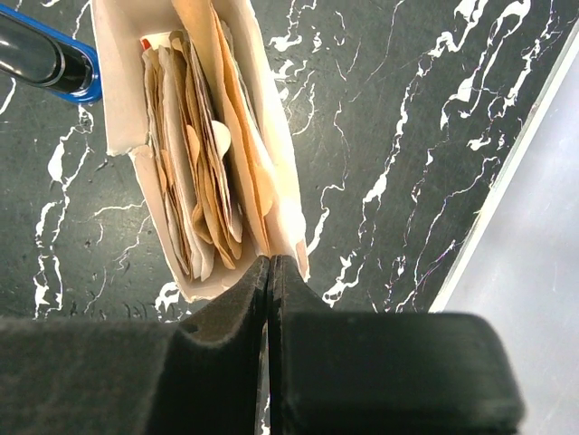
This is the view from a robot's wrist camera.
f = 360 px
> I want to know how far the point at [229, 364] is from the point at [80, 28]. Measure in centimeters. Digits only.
25.5
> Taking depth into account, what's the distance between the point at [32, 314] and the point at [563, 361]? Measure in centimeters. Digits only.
41.6
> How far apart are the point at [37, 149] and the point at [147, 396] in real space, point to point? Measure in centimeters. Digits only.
26.7
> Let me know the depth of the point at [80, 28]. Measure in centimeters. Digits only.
22.3
